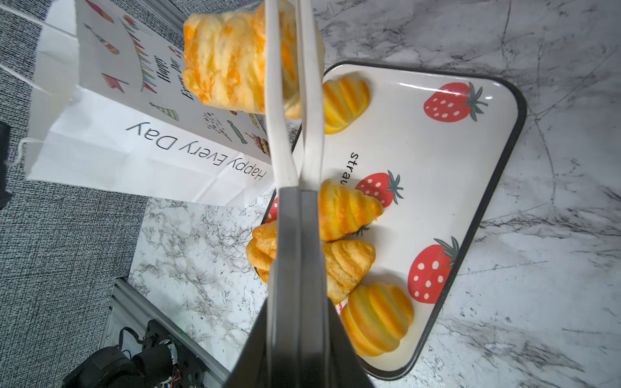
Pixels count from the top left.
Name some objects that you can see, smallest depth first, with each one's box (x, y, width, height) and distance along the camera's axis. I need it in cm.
white paper bag: [25, 0, 248, 207]; 18.2 cm
white strawberry tray: [323, 62, 203, 318]; 27.6 cm

